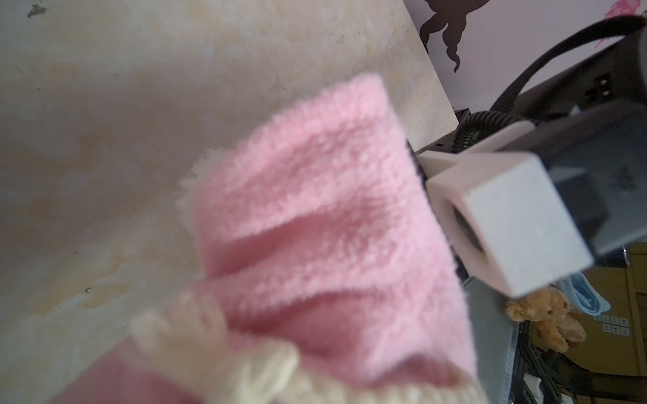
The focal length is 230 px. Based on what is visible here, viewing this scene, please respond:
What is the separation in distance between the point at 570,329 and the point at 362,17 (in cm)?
90.0

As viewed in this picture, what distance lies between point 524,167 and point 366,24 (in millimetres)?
462

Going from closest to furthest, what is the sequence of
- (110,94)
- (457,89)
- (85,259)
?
(85,259) < (110,94) < (457,89)

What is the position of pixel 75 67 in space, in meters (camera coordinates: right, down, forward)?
(-0.205, -0.095, 0.183)

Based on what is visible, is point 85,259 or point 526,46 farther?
point 526,46

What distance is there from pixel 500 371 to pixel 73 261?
2.484ft

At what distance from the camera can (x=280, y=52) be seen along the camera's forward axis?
0.30 m

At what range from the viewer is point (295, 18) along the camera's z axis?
0.32 metres

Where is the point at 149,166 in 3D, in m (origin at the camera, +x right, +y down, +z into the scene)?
(-0.159, -0.022, 0.202)

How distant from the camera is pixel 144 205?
7.72 inches

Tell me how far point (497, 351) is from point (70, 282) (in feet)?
2.42

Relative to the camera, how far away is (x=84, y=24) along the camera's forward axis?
189 mm

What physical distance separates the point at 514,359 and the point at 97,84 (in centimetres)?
89.5

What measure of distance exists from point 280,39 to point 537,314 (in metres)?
0.76

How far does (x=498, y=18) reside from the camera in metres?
0.48

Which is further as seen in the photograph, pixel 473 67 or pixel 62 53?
pixel 473 67

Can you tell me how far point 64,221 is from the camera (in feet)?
0.55

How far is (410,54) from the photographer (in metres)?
0.49

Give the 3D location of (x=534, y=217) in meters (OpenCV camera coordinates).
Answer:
(0.047, 0.005, 0.051)

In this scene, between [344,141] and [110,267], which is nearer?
[344,141]

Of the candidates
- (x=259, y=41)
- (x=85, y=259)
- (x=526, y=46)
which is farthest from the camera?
(x=526, y=46)

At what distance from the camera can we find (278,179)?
47 millimetres

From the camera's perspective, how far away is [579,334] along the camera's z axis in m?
0.61
